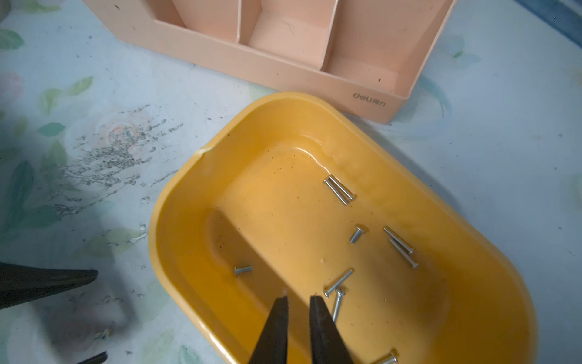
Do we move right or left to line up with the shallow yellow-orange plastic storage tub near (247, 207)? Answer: left
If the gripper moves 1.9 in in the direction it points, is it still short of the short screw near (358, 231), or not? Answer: yes
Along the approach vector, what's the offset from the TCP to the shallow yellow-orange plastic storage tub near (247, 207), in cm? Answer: 11.2 cm
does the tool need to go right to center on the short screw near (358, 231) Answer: yes
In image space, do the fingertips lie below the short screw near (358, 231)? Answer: yes
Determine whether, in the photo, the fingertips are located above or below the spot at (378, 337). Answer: above
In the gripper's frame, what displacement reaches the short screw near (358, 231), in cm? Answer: right 6.2 cm; down 3.7 cm; forward 9.9 cm
